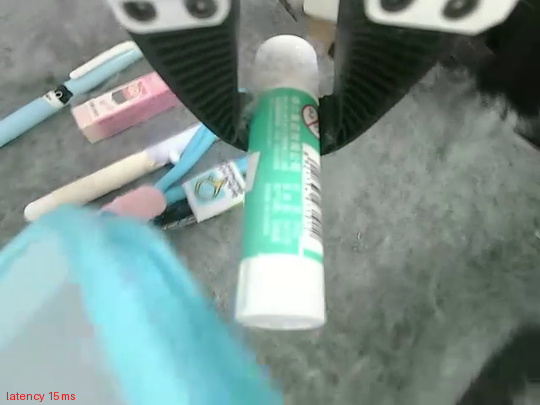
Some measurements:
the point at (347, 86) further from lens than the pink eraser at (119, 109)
No

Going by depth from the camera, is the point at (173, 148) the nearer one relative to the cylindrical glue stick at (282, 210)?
No

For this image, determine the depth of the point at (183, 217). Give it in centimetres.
It's 19.5 centimetres away.

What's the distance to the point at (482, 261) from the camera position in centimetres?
19.1 centimetres, roughly.

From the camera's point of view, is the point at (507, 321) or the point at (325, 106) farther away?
The point at (507, 321) is deeper.

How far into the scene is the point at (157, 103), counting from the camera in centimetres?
The point at (157, 103) sits about 22.0 centimetres away.

